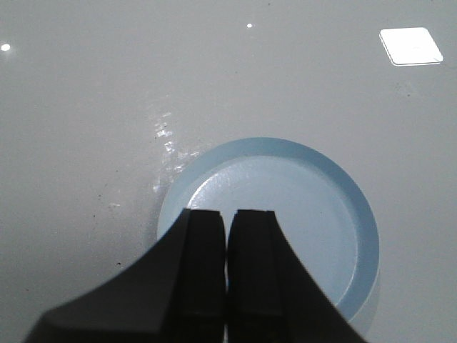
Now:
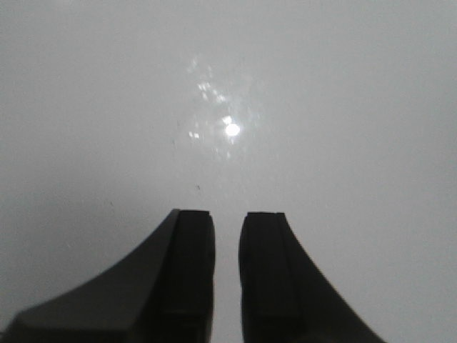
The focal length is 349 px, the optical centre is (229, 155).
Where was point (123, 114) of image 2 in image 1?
[43, 189]
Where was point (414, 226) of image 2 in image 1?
[321, 281]
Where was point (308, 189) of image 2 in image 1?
hidden
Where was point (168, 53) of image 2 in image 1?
[92, 125]
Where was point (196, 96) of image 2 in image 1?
[118, 166]
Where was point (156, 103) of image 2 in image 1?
[78, 176]
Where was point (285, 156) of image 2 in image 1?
hidden
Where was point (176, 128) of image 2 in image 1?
[97, 200]
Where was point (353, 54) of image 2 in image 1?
[264, 121]
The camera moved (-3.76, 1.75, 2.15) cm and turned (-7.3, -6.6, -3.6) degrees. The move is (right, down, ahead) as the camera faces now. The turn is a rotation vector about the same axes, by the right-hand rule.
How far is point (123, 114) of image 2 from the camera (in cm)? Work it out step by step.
Match in image 1: (43, 189)
Lens distortion: small
Without the rotation = (43, 189) rotated by (7.3, 6.6, 3.6) degrees = (92, 134)
Parallax in x = 92 - 123 = -31 px
Pixels from centre = 92 - 229 = -137 px
Depth = (focal length * move right - pixels from centre * move ahead) / parallax = (349 * (-3.76) - (-137) * 2.15) / (-31) = (-1312.24 - (-294.55)) / (-31) = -1017.69 / (-31) = 32.8 cm
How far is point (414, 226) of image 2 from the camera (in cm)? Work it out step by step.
Match in image 1: (321, 281)
Lens distortion: small
Without the rotation = (321, 281) rotated by (7.3, 6.6, 3.6) degrees = (354, 243)
Parallax in x = 354 - 414 = -60 px
Pixels from centre = 354 - 229 = 125 px
Depth = (focal length * move right - pixels from centre * move ahead) / parallax = (349 * (-3.76) - 125 * 2.15) / (-60) = (-1312.24 - 268.75) / (-60) = -1580.99 / (-60) = 26.3 cm
